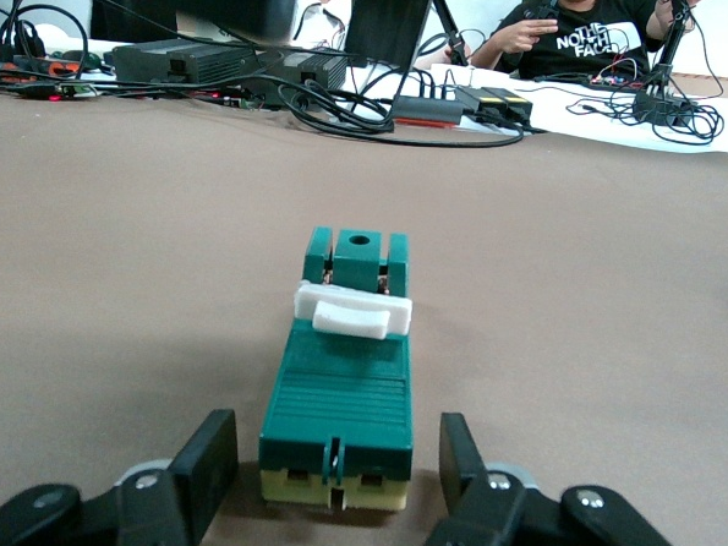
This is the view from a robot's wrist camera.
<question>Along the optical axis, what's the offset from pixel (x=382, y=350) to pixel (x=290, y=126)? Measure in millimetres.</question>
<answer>388 mm.</answer>
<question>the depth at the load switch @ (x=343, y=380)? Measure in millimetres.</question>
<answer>148 mm.</answer>
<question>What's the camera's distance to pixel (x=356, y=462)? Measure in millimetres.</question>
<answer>129 mm.</answer>
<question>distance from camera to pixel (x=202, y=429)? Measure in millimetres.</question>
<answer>140 mm.</answer>
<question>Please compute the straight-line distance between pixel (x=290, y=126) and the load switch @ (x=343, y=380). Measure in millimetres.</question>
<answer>455 mm.</answer>
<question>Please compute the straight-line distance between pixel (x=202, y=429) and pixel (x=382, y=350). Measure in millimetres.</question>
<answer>61 mm.</answer>
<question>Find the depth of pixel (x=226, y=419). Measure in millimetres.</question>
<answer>148 mm.</answer>
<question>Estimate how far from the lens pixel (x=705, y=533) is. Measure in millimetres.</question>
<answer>142 mm.</answer>
